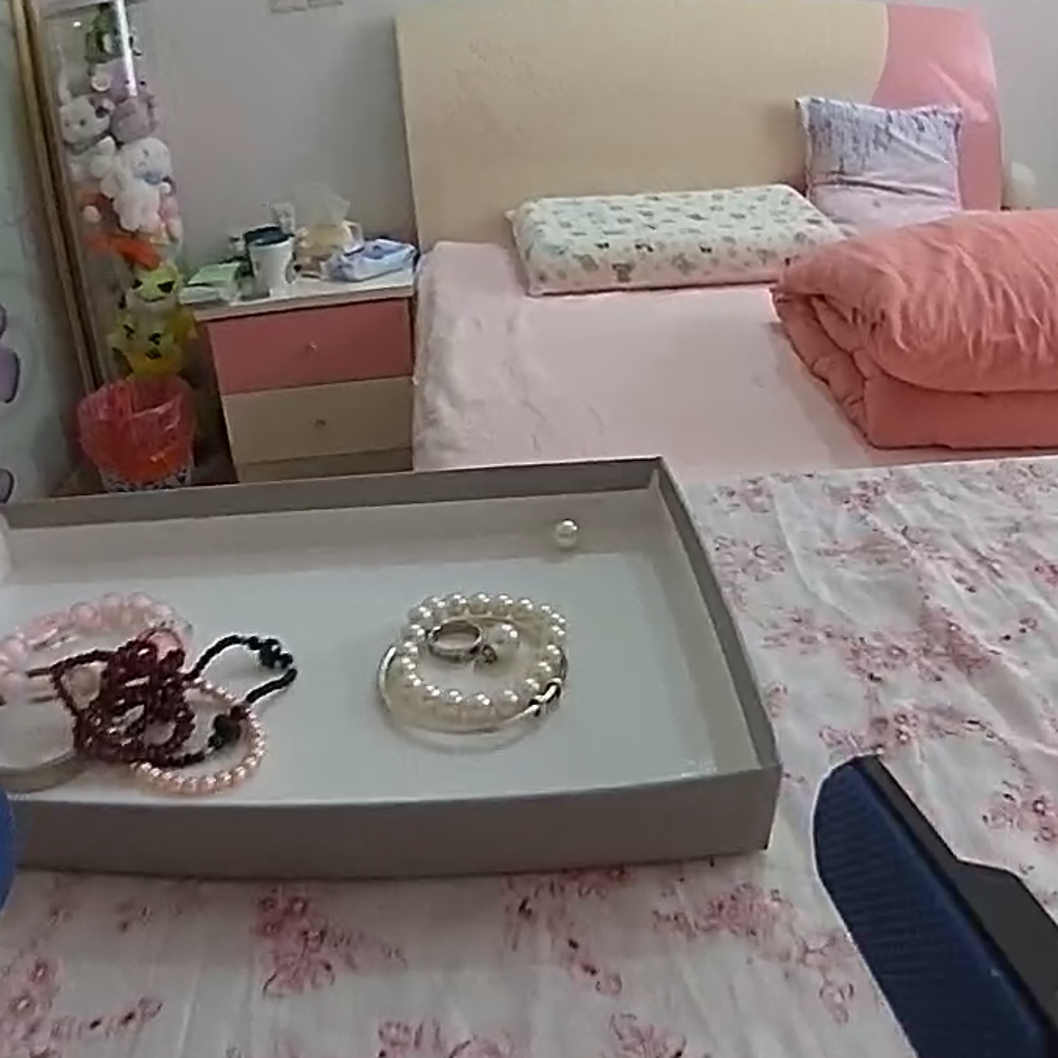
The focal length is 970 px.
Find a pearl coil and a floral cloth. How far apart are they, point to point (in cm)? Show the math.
Pearl coil: at (475, 686), depth ≈ 34.7 cm
Floral cloth: at (968, 733), depth ≈ 28.8 cm
Offset across the image ≈ 17.0 cm
Depth offset = 34.7 - 28.8 = 5.9 cm
Straight-line distance = sqrt(offset across the image^2 + depth offset^2) = sqrt(17.0^2 + 5.9^2) = 18.0 cm
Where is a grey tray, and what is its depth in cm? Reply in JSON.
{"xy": [296, 835], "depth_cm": 26.0}
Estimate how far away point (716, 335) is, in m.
1.555
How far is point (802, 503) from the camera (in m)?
0.446
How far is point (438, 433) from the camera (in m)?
1.349
